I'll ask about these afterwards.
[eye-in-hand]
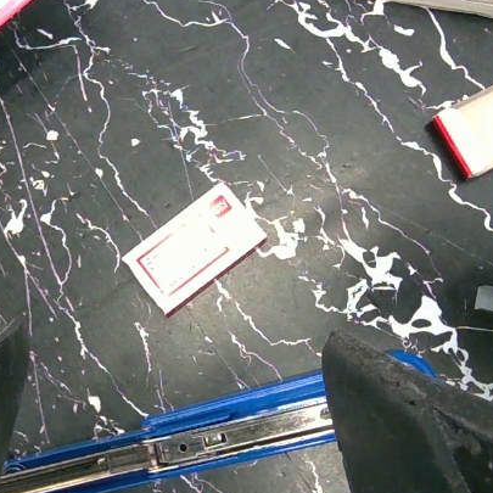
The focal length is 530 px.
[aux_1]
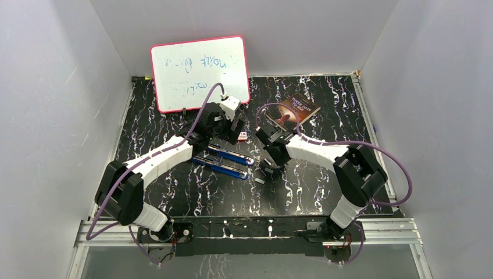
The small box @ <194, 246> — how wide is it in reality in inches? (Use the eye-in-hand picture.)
1.5 in

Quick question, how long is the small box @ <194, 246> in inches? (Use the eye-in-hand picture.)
2.7 in

